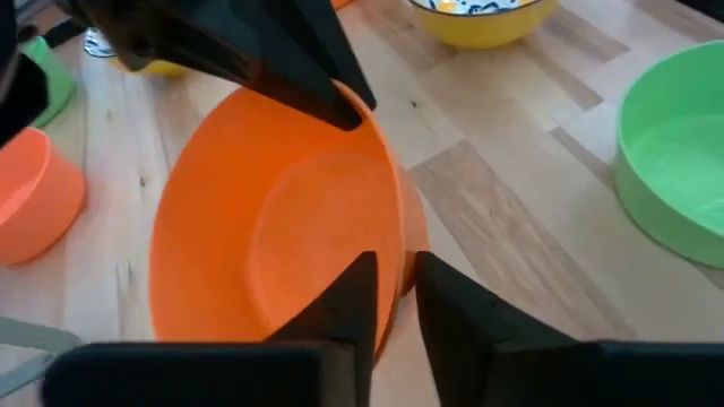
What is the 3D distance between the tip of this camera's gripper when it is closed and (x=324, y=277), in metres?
0.050

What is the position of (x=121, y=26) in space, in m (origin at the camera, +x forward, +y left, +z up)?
(0.100, 0.067, 0.050)

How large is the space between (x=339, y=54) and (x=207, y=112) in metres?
0.255

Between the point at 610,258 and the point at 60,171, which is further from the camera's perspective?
the point at 60,171

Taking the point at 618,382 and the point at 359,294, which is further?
the point at 359,294

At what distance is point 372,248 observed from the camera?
13.8 centimetres

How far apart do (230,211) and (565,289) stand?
0.551 ft

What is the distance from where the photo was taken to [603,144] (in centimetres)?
21.9

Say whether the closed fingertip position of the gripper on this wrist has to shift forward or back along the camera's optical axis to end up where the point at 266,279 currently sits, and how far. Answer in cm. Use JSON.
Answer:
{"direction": "forward", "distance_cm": 5.1}

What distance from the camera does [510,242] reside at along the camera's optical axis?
0.669ft

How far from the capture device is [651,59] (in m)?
0.240

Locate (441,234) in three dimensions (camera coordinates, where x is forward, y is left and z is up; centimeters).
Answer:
(21.7, -4.6, -1.6)

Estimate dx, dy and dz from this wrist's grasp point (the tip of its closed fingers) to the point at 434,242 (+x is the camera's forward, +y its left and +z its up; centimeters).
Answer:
(10.6, -3.1, -0.2)

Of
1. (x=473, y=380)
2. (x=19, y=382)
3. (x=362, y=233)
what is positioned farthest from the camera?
(x=19, y=382)

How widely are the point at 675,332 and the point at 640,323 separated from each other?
0.044ft

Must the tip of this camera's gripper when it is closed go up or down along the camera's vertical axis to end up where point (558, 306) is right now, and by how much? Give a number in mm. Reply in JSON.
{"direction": "down", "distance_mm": 31}

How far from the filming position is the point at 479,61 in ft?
0.911

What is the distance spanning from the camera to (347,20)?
0.345 metres

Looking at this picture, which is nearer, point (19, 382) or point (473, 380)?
point (473, 380)

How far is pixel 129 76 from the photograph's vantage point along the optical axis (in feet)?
1.298

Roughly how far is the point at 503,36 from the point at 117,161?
33.7 cm

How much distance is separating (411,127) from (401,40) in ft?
0.326

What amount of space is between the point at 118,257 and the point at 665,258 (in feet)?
1.138

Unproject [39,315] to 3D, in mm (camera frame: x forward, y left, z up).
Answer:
(263, 236, -79)

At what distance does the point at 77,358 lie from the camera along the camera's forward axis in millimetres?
35

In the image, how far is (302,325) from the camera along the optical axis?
0.211 feet

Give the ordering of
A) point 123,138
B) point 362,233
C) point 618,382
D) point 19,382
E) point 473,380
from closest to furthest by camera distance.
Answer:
point 618,382
point 473,380
point 362,233
point 19,382
point 123,138
